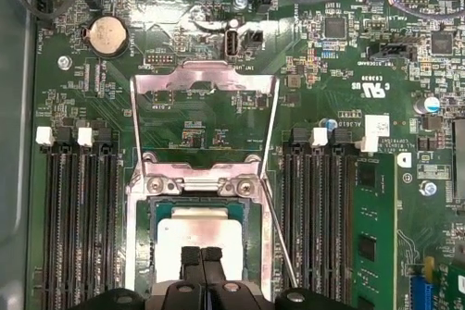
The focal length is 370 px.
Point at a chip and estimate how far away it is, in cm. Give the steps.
Pixel: (441, 40)
Edges: (442, 31), (442, 54)
Apparent span = 54 − 31 = 23 px
Real span ≈ 1.3 cm
Depth = focal length × real span / apparent span = 370 × 1.3 / 23 = 20.9 cm
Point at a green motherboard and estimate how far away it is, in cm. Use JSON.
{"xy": [334, 102], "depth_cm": 19.6}
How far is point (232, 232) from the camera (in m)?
0.184
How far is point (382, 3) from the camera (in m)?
0.200
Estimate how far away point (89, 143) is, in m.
0.179
